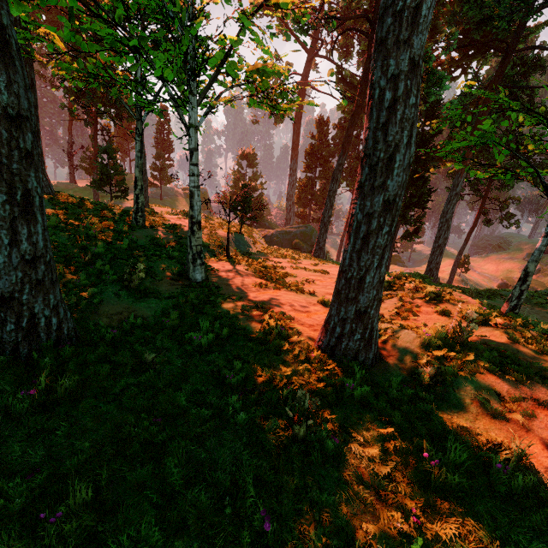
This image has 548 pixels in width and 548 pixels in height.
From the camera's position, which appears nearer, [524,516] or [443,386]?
[524,516]

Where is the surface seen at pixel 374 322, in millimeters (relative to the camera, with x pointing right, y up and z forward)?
(2058, -990, 5605)

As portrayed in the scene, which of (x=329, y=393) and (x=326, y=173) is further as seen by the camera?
(x=326, y=173)

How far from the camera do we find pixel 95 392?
4449mm

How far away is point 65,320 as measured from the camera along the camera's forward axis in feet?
17.7

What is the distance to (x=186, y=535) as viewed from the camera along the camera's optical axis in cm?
280

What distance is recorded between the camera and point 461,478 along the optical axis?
11.3 feet

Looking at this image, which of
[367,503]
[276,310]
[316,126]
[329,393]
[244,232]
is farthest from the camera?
[316,126]

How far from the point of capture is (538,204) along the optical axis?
74375mm

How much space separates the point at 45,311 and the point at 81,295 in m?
2.23

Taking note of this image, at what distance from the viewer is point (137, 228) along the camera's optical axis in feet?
45.3

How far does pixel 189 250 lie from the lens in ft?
31.7

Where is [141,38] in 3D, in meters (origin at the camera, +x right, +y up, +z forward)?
(-3.52, 6.28, 7.30)

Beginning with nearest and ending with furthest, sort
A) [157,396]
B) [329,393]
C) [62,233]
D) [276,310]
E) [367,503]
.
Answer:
1. [367,503]
2. [157,396]
3. [329,393]
4. [276,310]
5. [62,233]

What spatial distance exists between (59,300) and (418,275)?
1877 cm

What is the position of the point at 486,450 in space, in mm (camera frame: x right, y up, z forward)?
(3167, -2632, 4078)

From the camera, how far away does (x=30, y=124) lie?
4.20 m

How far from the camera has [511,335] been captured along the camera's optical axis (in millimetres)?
6652

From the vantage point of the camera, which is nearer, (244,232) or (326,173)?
(244,232)

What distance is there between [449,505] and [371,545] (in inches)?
47.9

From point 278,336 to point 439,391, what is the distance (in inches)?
135

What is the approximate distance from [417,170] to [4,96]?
26.1m

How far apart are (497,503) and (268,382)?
337 cm
